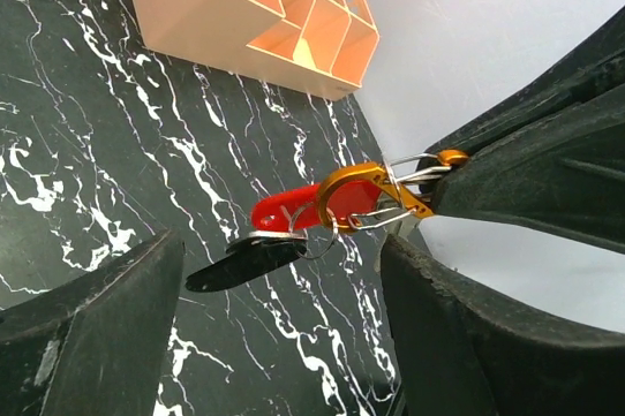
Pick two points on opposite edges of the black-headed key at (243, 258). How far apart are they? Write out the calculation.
Actual size ≈ 1.3 cm
Edge pixels: (236, 240), (252, 279)
Size in the image = √((252 − 236)² + (279 − 240)²) = 42 px
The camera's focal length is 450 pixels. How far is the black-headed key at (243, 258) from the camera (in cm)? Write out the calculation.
Depth = focal length × actual size ÷ size in the image = 450 × 1.3 ÷ 42 = 13.9 cm
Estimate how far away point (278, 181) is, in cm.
44.9
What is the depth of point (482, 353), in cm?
6.9
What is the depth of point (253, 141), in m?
0.440
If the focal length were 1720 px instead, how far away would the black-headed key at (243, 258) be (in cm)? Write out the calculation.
Depth = focal length × actual size ÷ size in the image = 1720 × 1.3 ÷ 42 = 53.2 cm
